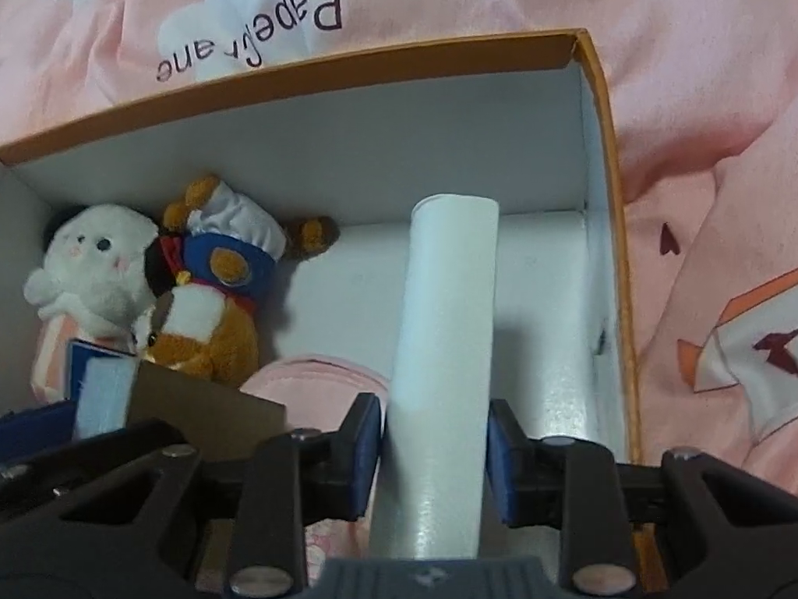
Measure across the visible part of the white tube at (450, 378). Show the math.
True size ≈ 2.3 cm
Edge pixels: (393, 373), (490, 382)
Apparent size = sqrt((490 - 393)^2 + (382 - 373)^2) = 97 px
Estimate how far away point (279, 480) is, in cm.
8.0
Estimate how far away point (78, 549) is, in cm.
5.4
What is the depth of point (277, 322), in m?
0.283
